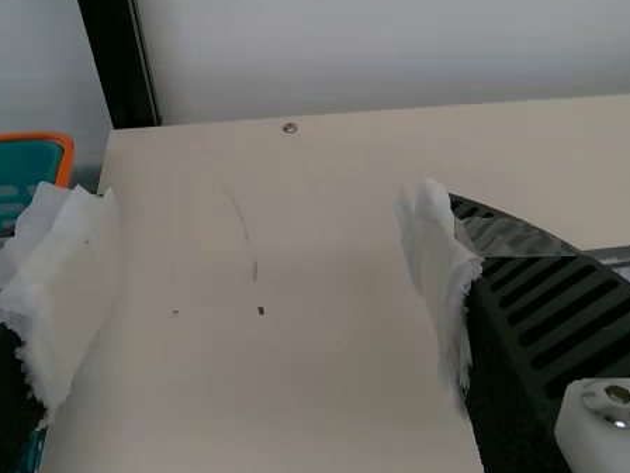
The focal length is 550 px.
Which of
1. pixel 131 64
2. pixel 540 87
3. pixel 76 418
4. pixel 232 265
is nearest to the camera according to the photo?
pixel 76 418

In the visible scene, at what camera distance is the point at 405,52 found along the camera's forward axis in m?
0.547

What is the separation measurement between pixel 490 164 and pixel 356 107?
164 millimetres

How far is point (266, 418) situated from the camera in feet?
1.093

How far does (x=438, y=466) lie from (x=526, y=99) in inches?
16.94

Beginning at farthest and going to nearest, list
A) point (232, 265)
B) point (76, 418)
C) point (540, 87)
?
point (540, 87), point (232, 265), point (76, 418)

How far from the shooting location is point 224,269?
406 mm

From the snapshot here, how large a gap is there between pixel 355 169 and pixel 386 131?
63 mm

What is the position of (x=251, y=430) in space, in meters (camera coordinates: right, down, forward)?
(-0.038, 0.114, 0.329)

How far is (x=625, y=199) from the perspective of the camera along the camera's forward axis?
46.3cm

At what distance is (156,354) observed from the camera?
0.359m

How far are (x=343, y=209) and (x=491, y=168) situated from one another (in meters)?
0.143

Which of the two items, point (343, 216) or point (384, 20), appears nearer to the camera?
point (343, 216)

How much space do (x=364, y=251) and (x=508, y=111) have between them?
239mm

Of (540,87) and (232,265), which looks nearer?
(232,265)

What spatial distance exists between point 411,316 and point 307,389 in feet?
0.294

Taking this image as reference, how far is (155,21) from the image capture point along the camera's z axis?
0.496 m

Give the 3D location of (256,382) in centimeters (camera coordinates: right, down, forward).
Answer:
(-3.7, 9.1, 34.9)

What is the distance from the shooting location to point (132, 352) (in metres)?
0.359

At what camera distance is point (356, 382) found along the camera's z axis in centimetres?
35.0

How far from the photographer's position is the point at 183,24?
1.641 ft

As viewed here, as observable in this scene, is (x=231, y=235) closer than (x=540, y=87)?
Yes

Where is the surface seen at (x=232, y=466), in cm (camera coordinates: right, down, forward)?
(-4.7, 12.9, 31.5)
